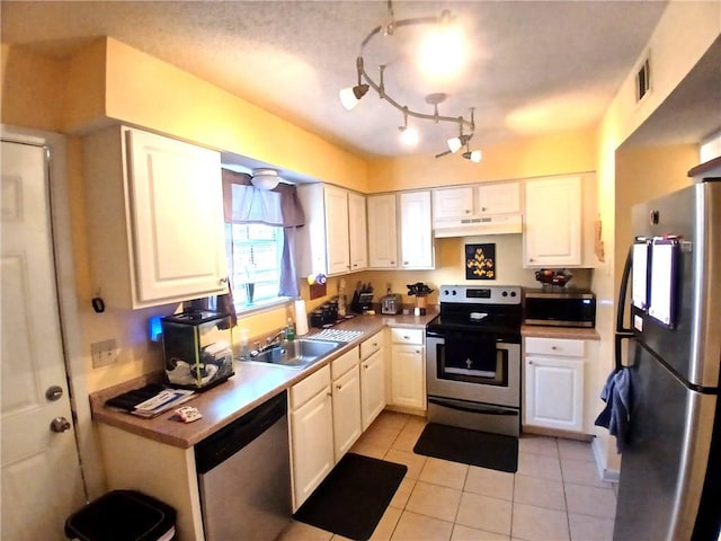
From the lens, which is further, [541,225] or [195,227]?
[541,225]

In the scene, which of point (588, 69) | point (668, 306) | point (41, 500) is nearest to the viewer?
point (668, 306)

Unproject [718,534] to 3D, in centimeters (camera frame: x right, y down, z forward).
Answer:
(107, 79, 107)

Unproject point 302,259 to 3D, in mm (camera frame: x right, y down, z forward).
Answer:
(-505, -93, 3096)

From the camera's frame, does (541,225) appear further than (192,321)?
Yes

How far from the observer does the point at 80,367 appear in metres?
1.63

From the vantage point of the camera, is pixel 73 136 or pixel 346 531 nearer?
pixel 73 136

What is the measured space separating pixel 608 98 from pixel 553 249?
1192 mm

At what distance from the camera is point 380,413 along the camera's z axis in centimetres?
334

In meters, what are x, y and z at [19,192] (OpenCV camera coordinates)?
(-1.40, -0.32, 1.46)

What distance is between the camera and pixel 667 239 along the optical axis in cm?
118

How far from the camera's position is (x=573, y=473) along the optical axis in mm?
2441

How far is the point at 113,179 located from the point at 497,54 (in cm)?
183

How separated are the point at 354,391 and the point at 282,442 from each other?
0.85 m

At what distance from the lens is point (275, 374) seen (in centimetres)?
204

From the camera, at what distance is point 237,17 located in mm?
1354

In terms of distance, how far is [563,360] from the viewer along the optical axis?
276 cm

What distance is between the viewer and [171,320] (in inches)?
72.7

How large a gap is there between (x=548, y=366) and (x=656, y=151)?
1.65 meters

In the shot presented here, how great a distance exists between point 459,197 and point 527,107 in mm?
1074

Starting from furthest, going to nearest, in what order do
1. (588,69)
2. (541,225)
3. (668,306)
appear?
(541,225)
(588,69)
(668,306)

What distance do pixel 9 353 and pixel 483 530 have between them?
2456mm

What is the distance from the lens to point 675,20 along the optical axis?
130 cm
